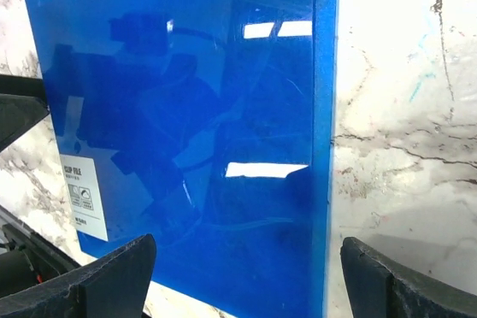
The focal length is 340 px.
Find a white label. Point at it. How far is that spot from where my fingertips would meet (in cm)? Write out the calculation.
Where the fingertips would meet: pixel (246, 244), depth ≈ 14.9 cm
White label: pixel (79, 170), depth ≈ 27.4 cm
Ahead = object depth - fingertip depth = 27.4 - 14.9 = 12.5 cm
Right of the fingertips ≈ -14.2 cm
Down from the fingertips ≈ -4.4 cm
Straight-line distance = sqrt(ahead^2 + right^2 + down^2) = sqrt(12.5^2 + (-14.2)^2 + (-4.4)^2) = 19.4 cm
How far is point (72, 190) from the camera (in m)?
0.291
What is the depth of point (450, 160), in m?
0.124
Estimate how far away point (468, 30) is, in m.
0.110
